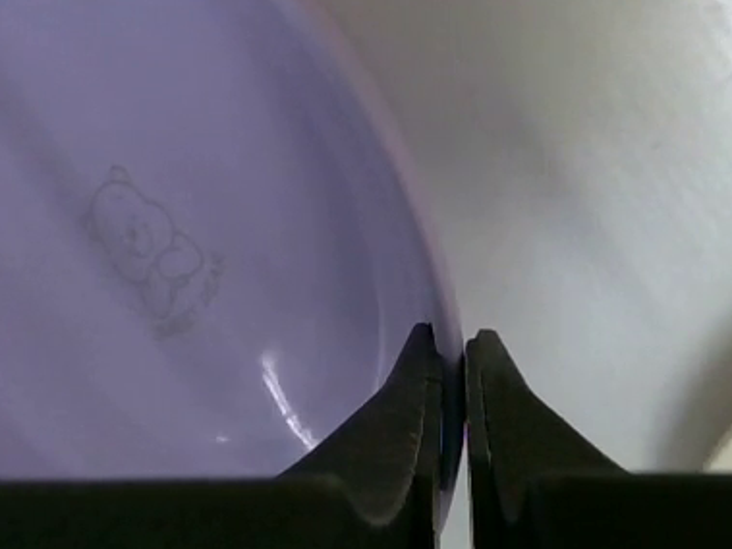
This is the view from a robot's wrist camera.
<question>Can you see whether the surface at column 366, row 149 or the surface at column 686, row 466 is farther from the camera?
(A) the surface at column 366, row 149
(B) the surface at column 686, row 466</question>
<answer>B</answer>
<question>Which object lies further away from the lens, the surface at column 281, row 528 or the surface at column 416, row 345?
(A) the surface at column 416, row 345
(B) the surface at column 281, row 528</question>
<answer>A</answer>
<question>Nearer to camera: the surface at column 122, row 366, or the surface at column 383, row 354?
(A) the surface at column 122, row 366
(B) the surface at column 383, row 354</question>
<answer>B</answer>
<question>how far away is the surface at column 624, row 145 from the camera in this shot
(A) 0.275 m
(B) 0.172 m</question>
<answer>B</answer>
